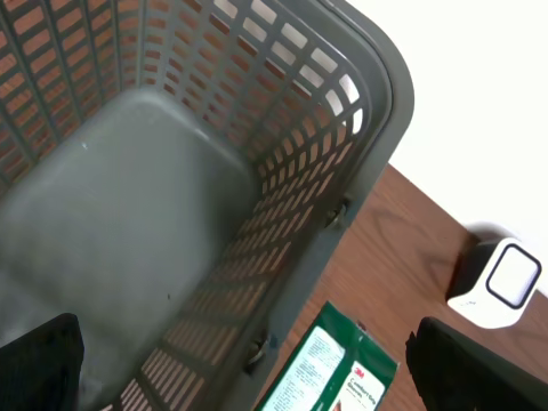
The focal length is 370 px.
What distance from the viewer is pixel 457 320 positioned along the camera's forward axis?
0.602 m

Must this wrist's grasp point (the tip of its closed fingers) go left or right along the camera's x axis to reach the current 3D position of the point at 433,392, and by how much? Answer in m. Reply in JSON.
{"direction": "right", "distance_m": 0.044}

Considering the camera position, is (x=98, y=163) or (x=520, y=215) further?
(x=520, y=215)

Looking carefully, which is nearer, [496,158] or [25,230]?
[25,230]

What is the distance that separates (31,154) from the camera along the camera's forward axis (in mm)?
391

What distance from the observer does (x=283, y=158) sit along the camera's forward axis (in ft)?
1.484

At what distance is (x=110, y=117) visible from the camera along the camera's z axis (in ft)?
1.547

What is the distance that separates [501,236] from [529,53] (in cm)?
33.0

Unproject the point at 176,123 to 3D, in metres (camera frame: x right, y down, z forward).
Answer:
(-0.136, -0.113, 0.507)

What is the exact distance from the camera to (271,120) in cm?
43.0

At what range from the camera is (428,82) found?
51.1cm

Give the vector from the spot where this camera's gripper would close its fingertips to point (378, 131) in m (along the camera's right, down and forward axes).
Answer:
(0.082, -0.087, 0.176)

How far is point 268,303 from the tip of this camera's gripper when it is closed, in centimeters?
12.6

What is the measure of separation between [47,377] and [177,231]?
0.397m

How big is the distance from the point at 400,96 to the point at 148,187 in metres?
0.321

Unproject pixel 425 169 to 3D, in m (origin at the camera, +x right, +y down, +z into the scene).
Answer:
(0.248, -0.059, 0.626)

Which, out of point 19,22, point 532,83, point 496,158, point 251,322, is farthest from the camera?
point 496,158

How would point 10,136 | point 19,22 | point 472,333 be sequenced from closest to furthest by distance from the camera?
point 19,22 → point 10,136 → point 472,333

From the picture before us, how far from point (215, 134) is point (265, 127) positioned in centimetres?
9.9

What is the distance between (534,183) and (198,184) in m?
0.470

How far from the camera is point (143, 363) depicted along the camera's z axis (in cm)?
40.2

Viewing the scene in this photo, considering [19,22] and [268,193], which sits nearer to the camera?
[19,22]

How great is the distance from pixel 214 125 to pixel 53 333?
453 millimetres

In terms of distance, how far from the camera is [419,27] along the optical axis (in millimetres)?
464

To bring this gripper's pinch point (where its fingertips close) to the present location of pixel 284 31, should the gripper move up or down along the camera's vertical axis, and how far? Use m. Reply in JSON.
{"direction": "up", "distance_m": 0.184}

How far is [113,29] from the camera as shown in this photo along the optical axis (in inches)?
14.86

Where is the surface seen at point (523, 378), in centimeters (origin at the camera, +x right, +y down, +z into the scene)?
(4.4, 3.1, 6.8)
